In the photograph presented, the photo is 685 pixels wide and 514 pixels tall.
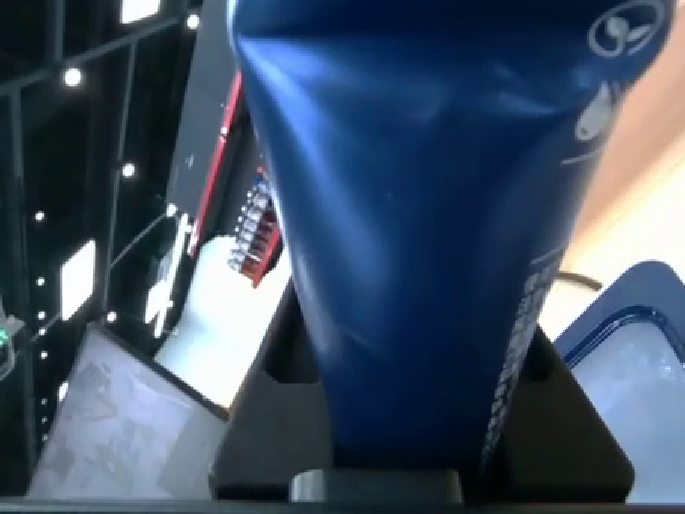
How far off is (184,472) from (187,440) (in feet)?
0.18

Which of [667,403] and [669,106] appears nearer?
[667,403]

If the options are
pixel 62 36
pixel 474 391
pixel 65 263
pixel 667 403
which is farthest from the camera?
pixel 65 263

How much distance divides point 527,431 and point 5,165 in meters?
3.96

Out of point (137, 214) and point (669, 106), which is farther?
point (137, 214)

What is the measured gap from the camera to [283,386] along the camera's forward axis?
0.08 metres

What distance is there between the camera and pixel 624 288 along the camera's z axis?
0.13 m

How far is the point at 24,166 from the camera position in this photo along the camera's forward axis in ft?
11.13

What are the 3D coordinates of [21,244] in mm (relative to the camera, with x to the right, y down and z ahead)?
(-2301, -87, 3594)

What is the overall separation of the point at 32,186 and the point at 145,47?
138.0 centimetres

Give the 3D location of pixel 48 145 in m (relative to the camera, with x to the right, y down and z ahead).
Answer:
(-2.057, -0.783, 3.501)

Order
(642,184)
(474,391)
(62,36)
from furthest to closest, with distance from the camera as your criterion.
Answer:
1. (62,36)
2. (642,184)
3. (474,391)

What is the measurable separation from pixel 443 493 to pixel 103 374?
2.234 feet

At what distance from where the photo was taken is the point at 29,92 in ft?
10.56

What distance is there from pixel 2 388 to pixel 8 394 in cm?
9.3

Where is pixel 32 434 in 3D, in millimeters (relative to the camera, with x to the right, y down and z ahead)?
(-2671, 1535, 4319)

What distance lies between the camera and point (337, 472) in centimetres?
6.7

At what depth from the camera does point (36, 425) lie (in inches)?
171.00

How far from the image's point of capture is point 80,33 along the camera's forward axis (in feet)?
11.11

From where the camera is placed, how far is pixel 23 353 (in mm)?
3941

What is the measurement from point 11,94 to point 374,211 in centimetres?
382.6

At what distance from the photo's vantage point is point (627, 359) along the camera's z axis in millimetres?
120

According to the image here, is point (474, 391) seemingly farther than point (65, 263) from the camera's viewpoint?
No
